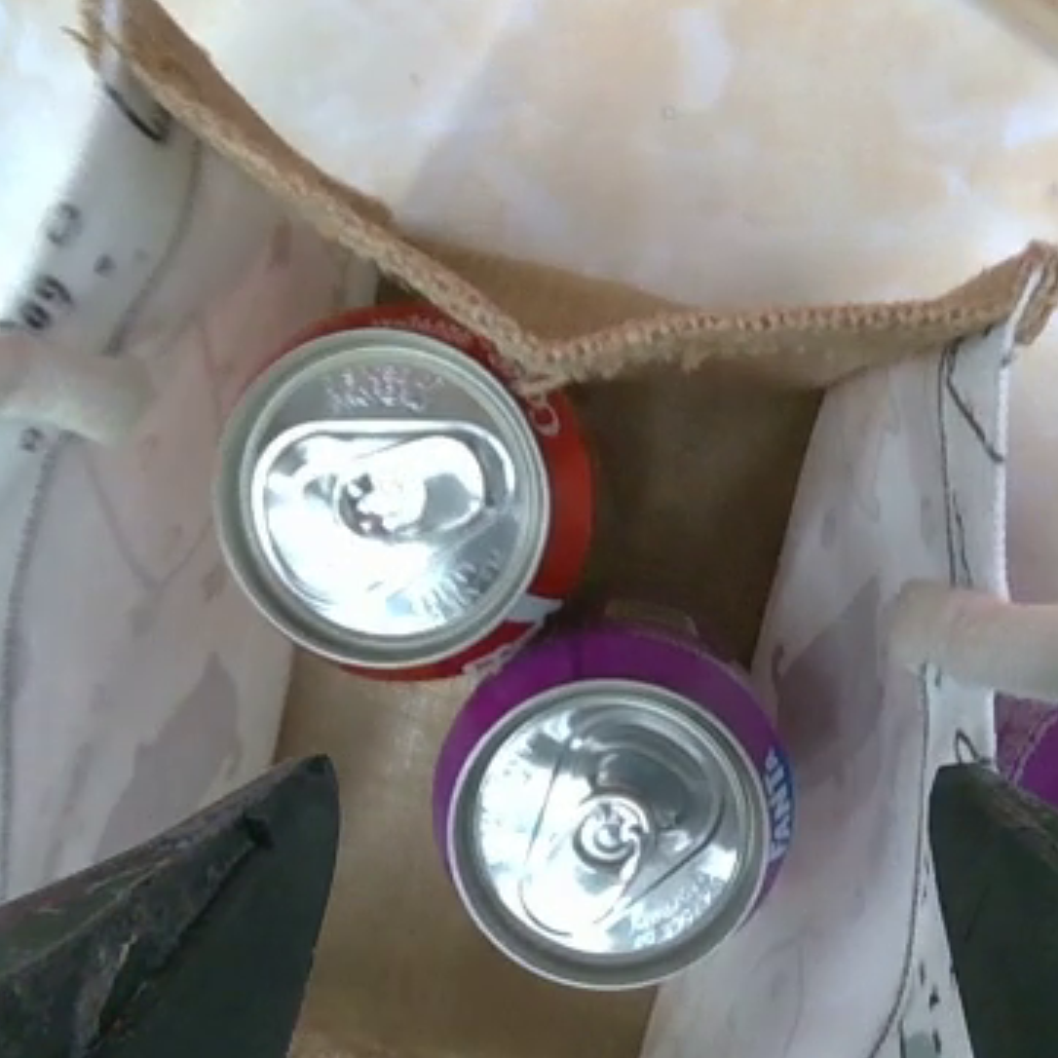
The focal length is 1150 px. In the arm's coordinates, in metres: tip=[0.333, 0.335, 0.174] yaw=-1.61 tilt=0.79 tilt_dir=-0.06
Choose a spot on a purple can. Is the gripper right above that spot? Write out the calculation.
Purple can: pixel (612, 778)
Where the gripper would land: (634, 727)
Offset right in the image ~ -0.004 m
Offset up in the image ~ -0.008 m
Image right, in the arm's axes = (cos(yaw), sin(yaw)) = (cos(-1.61), sin(-1.61)) = (-0.039, -0.999)
Image up, in the arm's axes = (-sin(yaw), cos(yaw)) = (0.999, -0.039)
Move = offset right * image right + offset up * image up = -0.004 * (-0.039, -0.999) + (-0.008) * (0.999, -0.039) = (-0.008, 0.004) m
Goal = tip + move = (0.333, 0.335) + (-0.008, 0.004) = (0.325, 0.339) m
Distance to move = sqrt((-0.008)**2 + 0.004**2) = 0.009 m
Lined up (within 0.02 m)? 0.009 < 0.02, so yes
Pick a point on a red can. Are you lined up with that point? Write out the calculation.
Red can: pixel (404, 498)
Where the gripper would land: (634, 727)
Offset right in the image ~ -0.038 m
Offset up in the image ~ 0.038 m
Image right, in the arm's axes = (cos(yaw), sin(yaw)) = (cos(-1.61), sin(-1.61)) = (-0.039, -0.999)
Image up, in the arm's axes = (-sin(yaw), cos(yaw)) = (0.999, -0.039)
Move = offset right * image right + offset up * image up = -0.038 * (-0.039, -0.999) + 0.038 * (0.999, -0.039) = (0.039, 0.036) m
Goal = tip + move = (0.333, 0.335) + (0.039, 0.036) = (0.372, 0.371) m
Distance to move = sqrt(0.039**2 + 0.036**2) = 0.053 m
Lined up (within 0.02 m)? 0.053 >= 0.02, so no
